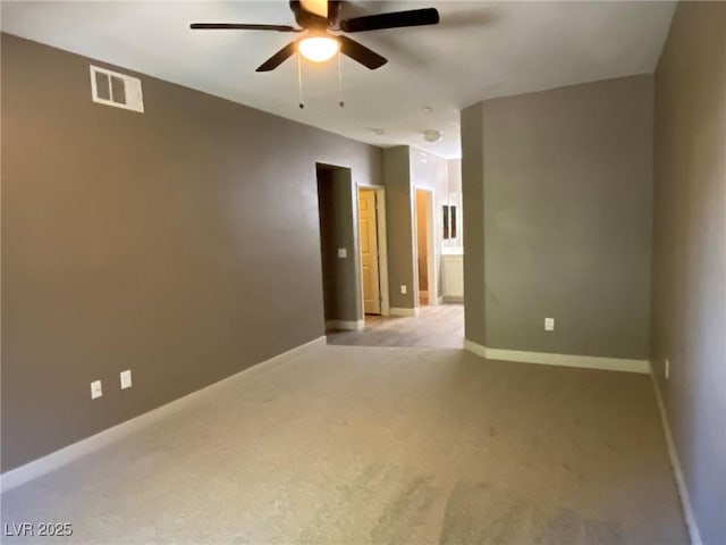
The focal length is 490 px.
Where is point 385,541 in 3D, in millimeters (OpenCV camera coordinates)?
(95, 1158, 2109)

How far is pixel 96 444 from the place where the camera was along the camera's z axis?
10.4 feet

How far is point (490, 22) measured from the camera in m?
2.80

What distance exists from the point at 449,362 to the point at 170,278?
2662mm

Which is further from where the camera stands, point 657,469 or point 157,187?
point 157,187

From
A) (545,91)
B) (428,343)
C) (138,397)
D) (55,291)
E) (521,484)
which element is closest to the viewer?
(521,484)

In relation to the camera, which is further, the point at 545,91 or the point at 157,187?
the point at 545,91

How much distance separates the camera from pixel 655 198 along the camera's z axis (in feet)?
12.8

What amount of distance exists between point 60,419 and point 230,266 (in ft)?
5.84

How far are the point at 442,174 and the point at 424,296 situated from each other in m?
2.17

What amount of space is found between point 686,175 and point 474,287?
2.72 m

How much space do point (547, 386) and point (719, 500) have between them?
238 cm

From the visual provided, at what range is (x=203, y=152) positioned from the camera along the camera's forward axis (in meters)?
4.02

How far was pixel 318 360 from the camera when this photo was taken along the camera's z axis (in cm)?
502

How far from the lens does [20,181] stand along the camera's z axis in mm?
2787

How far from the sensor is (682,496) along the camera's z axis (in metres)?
2.29

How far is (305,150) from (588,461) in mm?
4031

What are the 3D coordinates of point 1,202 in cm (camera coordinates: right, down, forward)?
(-199, -38, 270)

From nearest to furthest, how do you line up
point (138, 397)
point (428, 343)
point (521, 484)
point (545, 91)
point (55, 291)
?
point (521, 484) → point (55, 291) → point (138, 397) → point (545, 91) → point (428, 343)

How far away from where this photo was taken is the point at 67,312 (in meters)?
3.04

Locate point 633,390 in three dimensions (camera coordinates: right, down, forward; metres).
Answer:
(2.10, 0.91, 3.79)

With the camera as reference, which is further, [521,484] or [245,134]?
[245,134]

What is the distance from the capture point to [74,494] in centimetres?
260
